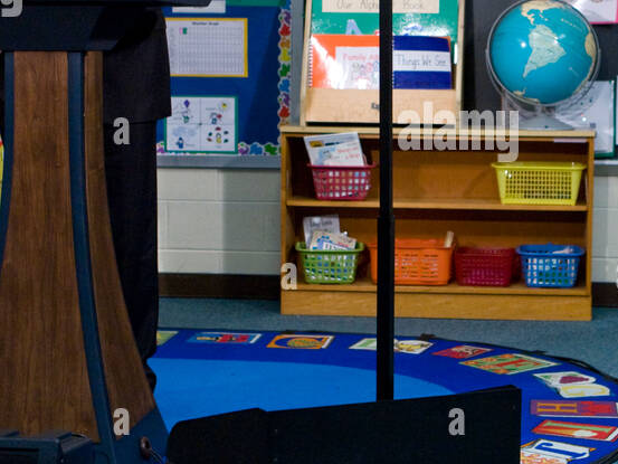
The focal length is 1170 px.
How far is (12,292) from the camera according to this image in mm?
2433

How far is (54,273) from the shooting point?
94.7 inches

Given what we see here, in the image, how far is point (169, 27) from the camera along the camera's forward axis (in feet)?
16.0

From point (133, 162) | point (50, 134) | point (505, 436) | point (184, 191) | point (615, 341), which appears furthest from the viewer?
point (184, 191)

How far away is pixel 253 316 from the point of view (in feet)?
15.0

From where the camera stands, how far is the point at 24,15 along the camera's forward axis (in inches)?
93.4

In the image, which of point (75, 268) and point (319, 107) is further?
point (319, 107)

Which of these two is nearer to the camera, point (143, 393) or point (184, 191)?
point (143, 393)

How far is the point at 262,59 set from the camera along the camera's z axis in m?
4.84

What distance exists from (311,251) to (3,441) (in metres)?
2.76

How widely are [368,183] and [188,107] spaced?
2.76 ft

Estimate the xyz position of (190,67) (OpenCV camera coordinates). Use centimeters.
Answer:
(-48, -68, 490)

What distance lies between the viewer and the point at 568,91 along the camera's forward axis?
4.35 metres

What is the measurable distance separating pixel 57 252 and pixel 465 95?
2.61 meters

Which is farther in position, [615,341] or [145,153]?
[615,341]

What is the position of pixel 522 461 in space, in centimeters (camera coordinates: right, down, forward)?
(50, 53, 271)

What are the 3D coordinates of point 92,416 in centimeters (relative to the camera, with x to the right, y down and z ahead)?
(-42, 36, 241)

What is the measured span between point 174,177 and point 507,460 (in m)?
3.21

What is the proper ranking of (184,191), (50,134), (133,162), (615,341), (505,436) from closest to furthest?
(505,436) < (50,134) < (133,162) < (615,341) < (184,191)

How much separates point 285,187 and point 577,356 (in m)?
1.38

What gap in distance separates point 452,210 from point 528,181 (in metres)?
0.38

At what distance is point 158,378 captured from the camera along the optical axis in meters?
3.46

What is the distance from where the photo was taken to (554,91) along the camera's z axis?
4.34m
